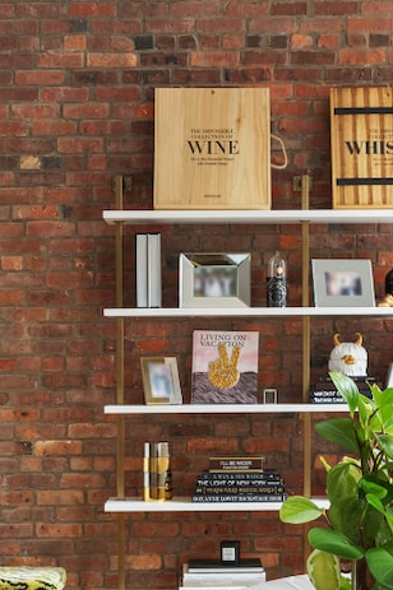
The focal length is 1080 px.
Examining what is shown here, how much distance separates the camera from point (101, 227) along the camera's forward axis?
4494 mm

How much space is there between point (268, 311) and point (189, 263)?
0.41 meters

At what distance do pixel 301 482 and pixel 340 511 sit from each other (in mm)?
2959

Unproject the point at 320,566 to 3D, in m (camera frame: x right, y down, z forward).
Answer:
(0.19, 0.42, 1.66)

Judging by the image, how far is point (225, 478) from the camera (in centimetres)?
424

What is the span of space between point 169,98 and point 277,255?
77 centimetres

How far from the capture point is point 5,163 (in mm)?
4526

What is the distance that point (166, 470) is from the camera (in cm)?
423

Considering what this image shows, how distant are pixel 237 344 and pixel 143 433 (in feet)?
1.78

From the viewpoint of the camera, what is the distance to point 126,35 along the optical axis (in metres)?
4.50

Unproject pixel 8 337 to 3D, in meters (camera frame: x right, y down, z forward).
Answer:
(-0.77, 0.17, 4.51)

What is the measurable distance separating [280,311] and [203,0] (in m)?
1.36

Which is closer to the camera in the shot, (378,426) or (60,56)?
(378,426)

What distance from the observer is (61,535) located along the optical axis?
4.46m

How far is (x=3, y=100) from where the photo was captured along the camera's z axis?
4.53m

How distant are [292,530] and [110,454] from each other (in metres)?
0.81

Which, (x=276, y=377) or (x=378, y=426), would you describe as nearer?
(x=378, y=426)

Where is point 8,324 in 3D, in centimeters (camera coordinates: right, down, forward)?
(-77, 12, 451)

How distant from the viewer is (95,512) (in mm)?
4460

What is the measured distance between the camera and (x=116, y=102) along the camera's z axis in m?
4.50
